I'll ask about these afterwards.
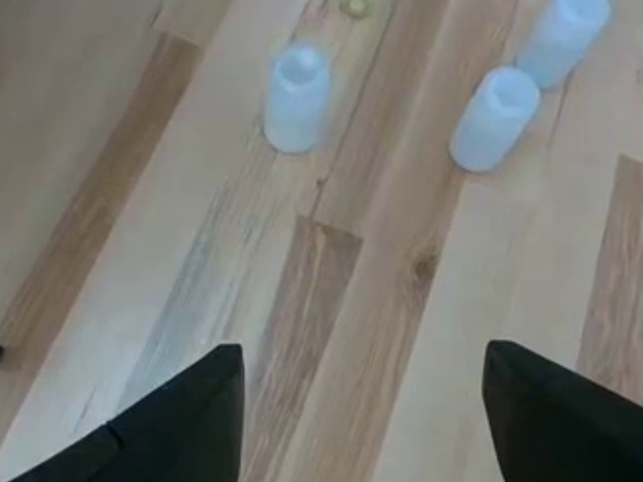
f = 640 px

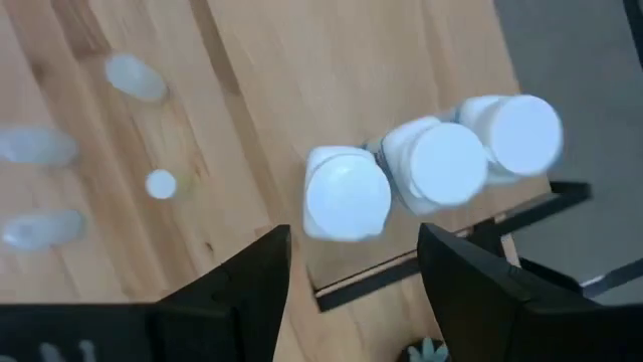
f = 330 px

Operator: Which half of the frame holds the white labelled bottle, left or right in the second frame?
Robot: Left.
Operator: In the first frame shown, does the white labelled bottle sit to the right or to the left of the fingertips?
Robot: Right.
